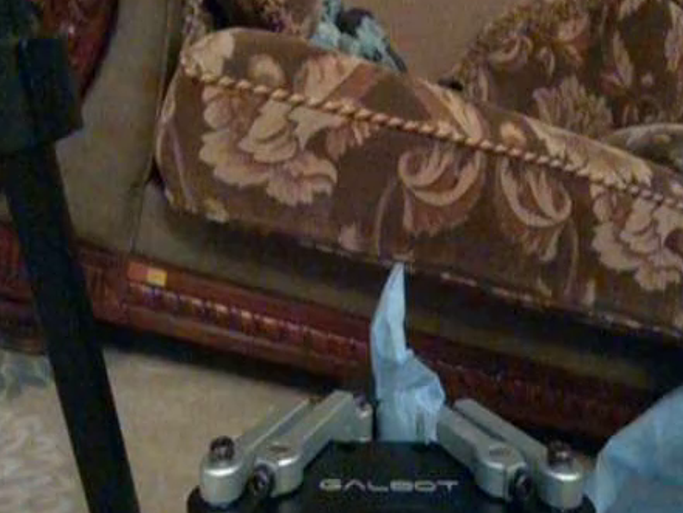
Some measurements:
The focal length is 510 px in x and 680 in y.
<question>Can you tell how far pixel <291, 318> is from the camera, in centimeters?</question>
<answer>83.3 cm</answer>
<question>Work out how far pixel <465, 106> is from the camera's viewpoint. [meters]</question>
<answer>0.763 m</answer>
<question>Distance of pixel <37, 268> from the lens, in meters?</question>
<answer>0.217 m</answer>
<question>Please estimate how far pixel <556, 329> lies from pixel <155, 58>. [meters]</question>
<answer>0.752 m</answer>
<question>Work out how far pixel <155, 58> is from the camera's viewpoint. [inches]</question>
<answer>28.1 in</answer>
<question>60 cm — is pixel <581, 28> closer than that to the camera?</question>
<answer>no</answer>
